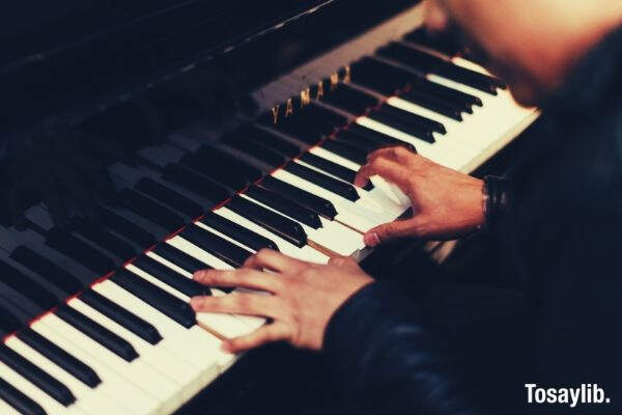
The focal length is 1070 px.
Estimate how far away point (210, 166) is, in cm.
106.7
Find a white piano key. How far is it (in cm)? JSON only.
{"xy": [173, 332], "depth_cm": 95.9}
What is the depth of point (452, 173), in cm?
114.2
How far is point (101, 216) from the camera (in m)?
0.997
